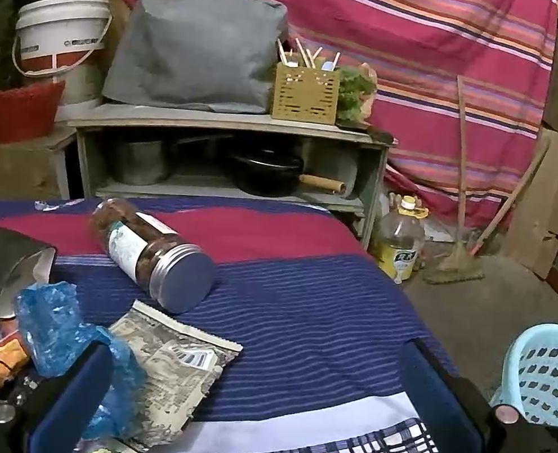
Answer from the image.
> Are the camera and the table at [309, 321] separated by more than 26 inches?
No.
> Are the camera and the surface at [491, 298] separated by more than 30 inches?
Yes.
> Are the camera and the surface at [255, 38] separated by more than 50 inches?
No.
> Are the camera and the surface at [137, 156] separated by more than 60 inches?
No.
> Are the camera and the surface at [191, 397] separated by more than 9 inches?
No.
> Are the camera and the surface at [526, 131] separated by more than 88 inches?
No.
